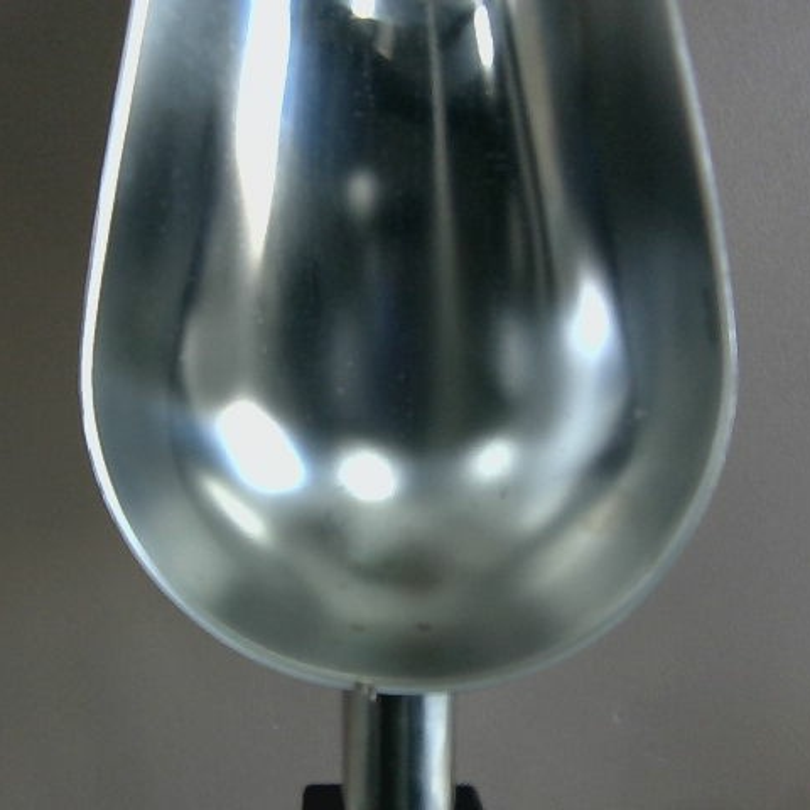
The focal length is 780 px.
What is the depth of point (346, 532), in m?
0.133
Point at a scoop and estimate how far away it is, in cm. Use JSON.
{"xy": [409, 387], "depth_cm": 13.9}
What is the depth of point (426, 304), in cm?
13.9
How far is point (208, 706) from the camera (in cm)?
21.8
